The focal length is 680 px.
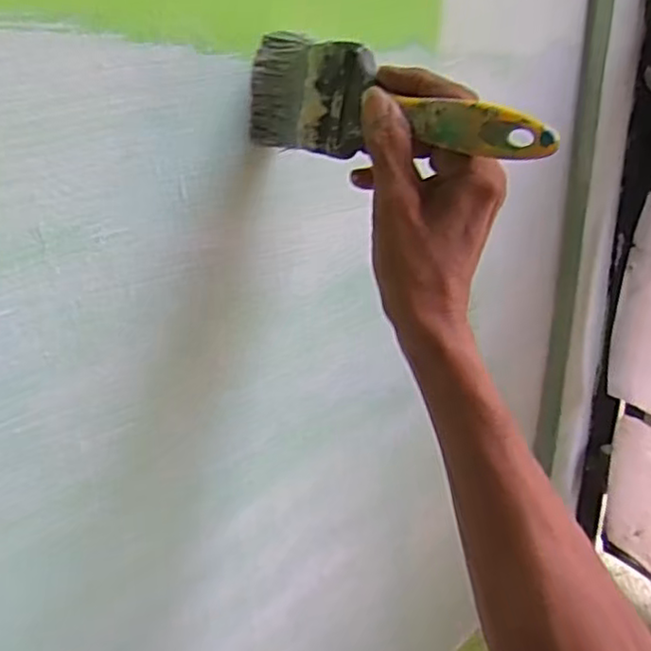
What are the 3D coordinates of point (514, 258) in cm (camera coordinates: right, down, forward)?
(23.6, -8.3, 85.0)

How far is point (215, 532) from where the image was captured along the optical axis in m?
0.524

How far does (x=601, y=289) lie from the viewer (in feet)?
2.806

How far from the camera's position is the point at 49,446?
39.1cm

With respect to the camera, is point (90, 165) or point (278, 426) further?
point (278, 426)

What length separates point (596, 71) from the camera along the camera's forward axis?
2.415 feet

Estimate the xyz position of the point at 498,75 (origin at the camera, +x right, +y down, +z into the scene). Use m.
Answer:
(0.154, -0.224, 0.607)

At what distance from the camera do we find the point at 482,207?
338mm

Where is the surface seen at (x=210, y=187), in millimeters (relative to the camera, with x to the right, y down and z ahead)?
(-70, -84, 416)

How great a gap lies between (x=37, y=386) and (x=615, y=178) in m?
0.696

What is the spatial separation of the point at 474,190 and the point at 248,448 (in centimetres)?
27.8

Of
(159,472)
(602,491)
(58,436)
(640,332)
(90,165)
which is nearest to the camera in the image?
(90,165)

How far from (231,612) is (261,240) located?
0.320 meters

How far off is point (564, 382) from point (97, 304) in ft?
2.284

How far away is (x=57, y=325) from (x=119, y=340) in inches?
1.62

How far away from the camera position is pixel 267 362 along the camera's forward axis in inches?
19.93

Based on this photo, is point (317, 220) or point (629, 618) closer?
point (629, 618)

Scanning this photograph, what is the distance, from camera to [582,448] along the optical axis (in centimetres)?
99.6

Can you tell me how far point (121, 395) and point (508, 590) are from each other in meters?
0.247

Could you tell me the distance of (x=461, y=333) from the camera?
1.126 feet

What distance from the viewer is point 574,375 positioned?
0.912 metres

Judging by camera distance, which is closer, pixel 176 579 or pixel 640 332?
pixel 176 579

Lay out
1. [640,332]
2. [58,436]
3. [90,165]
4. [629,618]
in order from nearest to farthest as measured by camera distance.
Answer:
[629,618]
[90,165]
[58,436]
[640,332]
